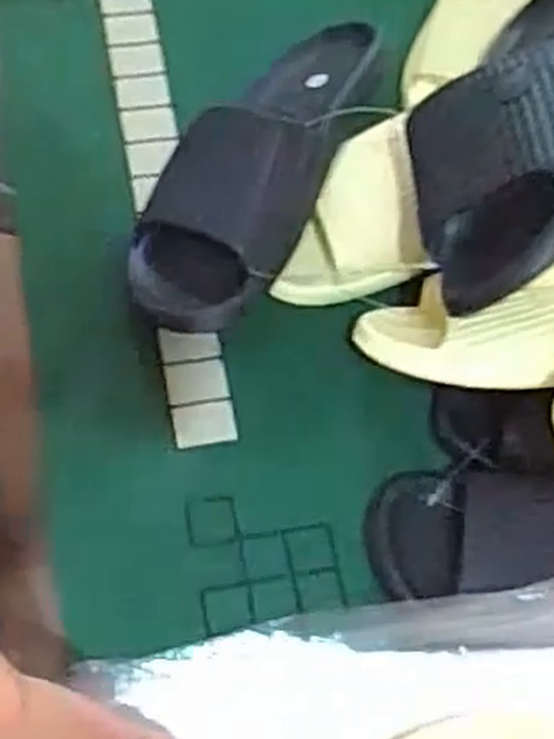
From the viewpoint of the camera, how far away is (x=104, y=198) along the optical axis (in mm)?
698

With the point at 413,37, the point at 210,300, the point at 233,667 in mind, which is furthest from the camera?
the point at 413,37

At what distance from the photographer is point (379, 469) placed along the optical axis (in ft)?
1.99

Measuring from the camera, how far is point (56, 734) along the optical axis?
0.45 metres

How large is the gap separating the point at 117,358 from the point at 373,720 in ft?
0.93

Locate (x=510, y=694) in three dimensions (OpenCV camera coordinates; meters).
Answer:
(0.132, 0.184, 0.537)

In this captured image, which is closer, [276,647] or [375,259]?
[276,647]

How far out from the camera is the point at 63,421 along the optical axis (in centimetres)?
61.9

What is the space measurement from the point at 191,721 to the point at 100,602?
89mm

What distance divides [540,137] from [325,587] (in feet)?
0.92

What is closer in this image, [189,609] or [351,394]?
[189,609]

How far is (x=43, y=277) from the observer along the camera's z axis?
0.67m

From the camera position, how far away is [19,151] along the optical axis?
2.339 ft

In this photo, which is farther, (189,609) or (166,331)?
(166,331)

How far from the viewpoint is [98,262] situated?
2.216 ft

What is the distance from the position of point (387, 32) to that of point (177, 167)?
8.20 inches

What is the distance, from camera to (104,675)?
53.6 cm

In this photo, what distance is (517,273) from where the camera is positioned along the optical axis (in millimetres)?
517

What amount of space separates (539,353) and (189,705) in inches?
11.18

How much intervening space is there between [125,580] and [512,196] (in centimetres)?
31.1

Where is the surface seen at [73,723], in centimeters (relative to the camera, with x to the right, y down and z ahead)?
(-10.0, 17.3, 45.7)

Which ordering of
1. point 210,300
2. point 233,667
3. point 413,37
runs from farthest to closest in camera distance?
point 413,37
point 210,300
point 233,667

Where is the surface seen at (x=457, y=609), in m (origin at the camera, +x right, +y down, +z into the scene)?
(0.101, 0.135, 0.535)
